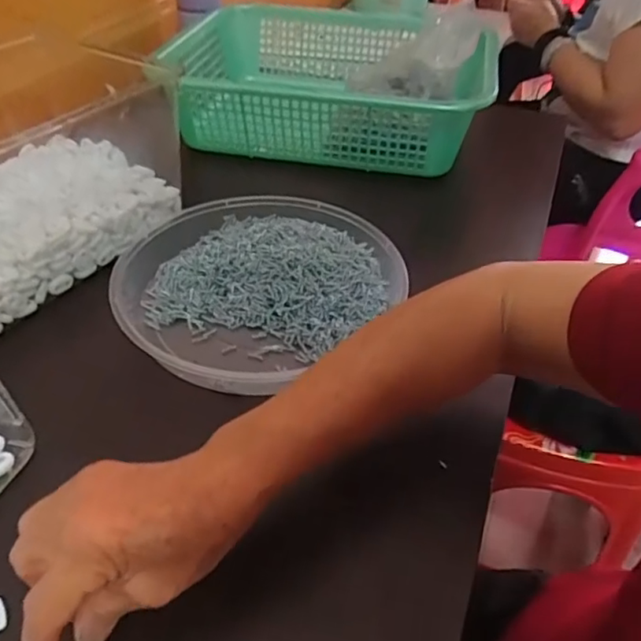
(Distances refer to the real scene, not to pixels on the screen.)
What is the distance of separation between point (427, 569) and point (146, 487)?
0.187 metres

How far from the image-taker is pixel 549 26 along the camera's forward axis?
1120 millimetres

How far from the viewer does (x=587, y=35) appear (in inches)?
42.24

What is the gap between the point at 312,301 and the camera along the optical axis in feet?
1.565

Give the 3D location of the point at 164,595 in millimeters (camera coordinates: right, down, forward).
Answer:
(-72, 128, 268)

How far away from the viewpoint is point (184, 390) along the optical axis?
423mm

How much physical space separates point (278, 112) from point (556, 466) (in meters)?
0.583

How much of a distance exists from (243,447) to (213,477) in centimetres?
2.1

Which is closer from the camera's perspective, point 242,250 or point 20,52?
point 242,250

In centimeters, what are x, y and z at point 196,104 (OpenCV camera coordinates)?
(-13.8, -24.1, 64.1)

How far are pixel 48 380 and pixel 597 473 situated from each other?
68.5 centimetres

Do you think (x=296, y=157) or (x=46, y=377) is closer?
(x=46, y=377)

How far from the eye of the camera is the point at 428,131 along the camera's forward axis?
1.980ft

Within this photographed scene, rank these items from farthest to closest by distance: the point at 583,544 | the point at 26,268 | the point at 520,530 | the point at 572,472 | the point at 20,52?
the point at 520,530
the point at 583,544
the point at 572,472
the point at 20,52
the point at 26,268

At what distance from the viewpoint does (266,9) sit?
2.571 ft

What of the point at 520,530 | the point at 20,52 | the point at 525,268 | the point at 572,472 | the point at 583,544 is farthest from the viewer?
the point at 520,530

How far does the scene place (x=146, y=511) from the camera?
0.262 metres

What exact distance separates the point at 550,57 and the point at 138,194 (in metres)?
0.964

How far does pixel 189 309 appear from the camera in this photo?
48.0cm

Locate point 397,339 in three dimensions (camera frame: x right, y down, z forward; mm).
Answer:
(45, 11, 333)

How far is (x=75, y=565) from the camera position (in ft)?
0.815

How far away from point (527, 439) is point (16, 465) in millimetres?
634

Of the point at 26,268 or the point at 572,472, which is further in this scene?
the point at 572,472
